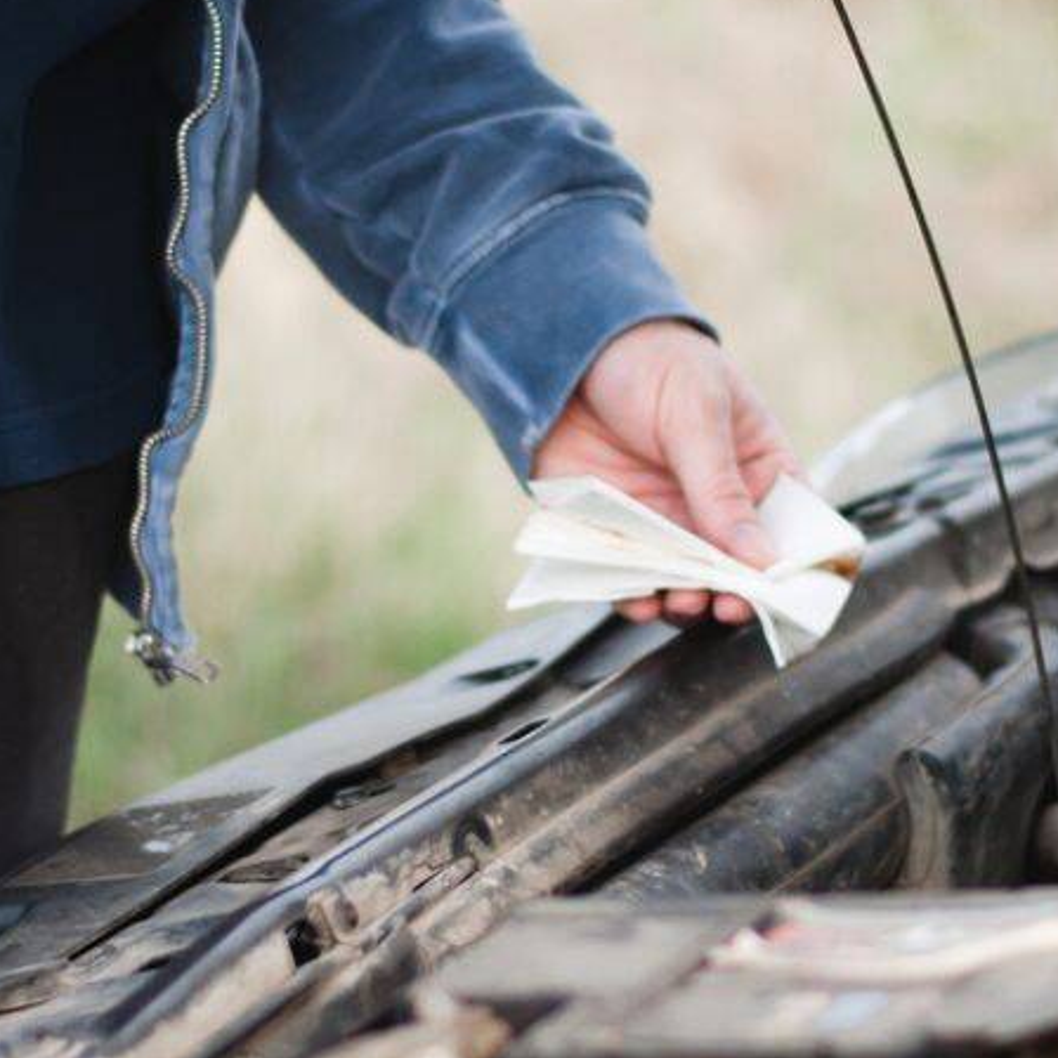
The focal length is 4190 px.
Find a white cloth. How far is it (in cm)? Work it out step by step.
Location: (669, 556)
Edge pixels: (516, 539), (853, 572)
Size in the image = √((853 - 516)² + (572 - 539)²) = 339 px
True size ≈ 10.3 cm
Distance from the camera = focal length · true size / size in the image = 4190 · 10.3 / 339 = 127.3 cm
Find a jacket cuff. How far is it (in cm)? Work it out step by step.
Location: (551, 312)
Edge pixels: (471, 400), (643, 211)
Size in the image = √((643 - 471)² + (400 - 211)²) = 256 px
True size ≈ 8.1 cm
Distance from the camera = focal length · true size / size in the image = 4190 · 8.1 / 256 = 132.6 cm
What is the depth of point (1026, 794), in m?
1.305
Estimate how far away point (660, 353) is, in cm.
130.3
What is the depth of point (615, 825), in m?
1.200
